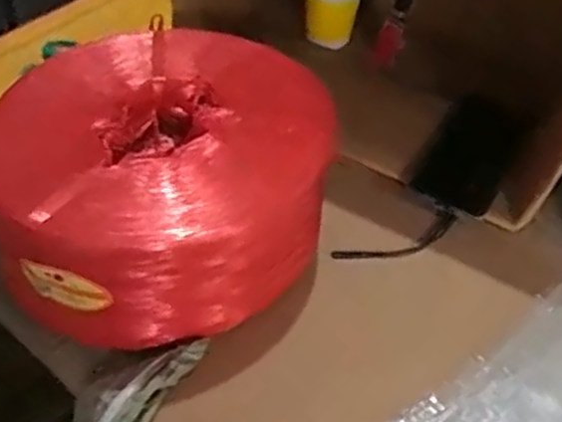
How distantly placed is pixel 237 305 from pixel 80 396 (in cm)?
14.1

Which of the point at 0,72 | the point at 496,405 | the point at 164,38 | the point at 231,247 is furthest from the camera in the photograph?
the point at 0,72

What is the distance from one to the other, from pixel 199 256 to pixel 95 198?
0.288 feet

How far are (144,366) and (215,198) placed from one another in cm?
13.8

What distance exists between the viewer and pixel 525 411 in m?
0.577

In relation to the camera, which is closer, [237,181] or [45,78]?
[237,181]

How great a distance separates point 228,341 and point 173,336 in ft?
0.146

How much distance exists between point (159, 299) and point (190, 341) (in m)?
0.047

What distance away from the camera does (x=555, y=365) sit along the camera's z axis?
2.008 feet

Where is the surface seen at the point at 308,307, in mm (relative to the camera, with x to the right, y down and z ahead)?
(23, 82, 627)

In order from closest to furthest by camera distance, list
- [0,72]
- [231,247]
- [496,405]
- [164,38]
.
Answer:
[231,247] → [496,405] → [164,38] → [0,72]

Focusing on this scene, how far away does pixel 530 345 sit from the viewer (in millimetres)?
622

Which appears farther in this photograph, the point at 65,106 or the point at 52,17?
the point at 52,17

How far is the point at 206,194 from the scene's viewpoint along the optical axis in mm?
545

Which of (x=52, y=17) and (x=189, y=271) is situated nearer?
(x=189, y=271)

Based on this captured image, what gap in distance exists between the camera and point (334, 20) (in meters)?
0.868

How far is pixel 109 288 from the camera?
53.0 centimetres

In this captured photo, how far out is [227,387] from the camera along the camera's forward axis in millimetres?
566

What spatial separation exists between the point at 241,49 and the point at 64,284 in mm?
277

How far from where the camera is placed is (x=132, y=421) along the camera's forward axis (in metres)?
0.528

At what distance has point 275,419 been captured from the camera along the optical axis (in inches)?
21.49

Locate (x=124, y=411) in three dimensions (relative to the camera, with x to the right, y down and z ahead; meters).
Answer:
(-0.115, 0.147, 0.526)

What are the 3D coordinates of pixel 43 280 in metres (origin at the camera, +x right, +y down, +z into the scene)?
(-0.172, 0.050, 0.520)
